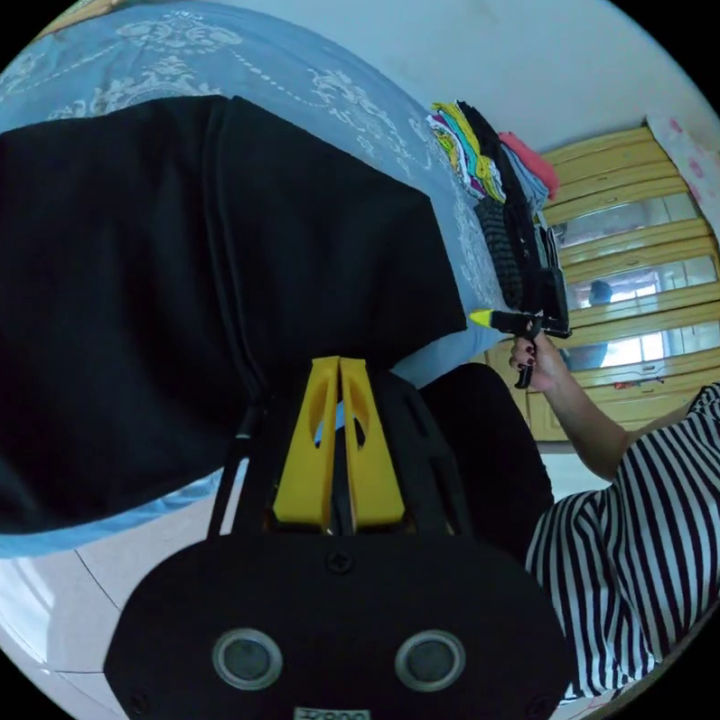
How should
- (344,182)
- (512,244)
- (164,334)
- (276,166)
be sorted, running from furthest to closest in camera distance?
1. (512,244)
2. (344,182)
3. (276,166)
4. (164,334)

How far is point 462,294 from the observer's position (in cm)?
57.2

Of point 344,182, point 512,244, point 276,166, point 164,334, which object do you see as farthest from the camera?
point 512,244

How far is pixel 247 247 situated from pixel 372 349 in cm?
18.1

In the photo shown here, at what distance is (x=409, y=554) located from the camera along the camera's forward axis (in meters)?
0.048

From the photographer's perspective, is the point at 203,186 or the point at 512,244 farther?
the point at 512,244

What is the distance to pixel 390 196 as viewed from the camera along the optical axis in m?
0.385

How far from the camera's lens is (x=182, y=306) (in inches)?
6.58

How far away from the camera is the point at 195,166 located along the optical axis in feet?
0.542

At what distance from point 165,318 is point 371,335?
22.3 cm

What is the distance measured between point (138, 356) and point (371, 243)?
0.303 m

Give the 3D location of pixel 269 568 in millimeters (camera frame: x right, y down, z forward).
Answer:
(-19, 46, 42)

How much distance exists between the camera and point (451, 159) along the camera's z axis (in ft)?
2.773

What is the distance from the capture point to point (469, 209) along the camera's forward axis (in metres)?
0.828

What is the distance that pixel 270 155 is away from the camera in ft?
0.735

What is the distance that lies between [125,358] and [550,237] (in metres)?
1.619

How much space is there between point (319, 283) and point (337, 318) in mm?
43

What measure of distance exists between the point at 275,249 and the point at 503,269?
933 millimetres

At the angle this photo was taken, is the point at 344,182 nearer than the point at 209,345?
No

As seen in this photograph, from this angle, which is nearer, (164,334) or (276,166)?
(164,334)

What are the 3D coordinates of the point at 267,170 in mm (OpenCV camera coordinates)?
(-96, -209, 223)

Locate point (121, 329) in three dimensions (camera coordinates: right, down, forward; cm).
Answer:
(-16.8, -2.4, 13.0)

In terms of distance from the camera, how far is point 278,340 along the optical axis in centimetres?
22.7
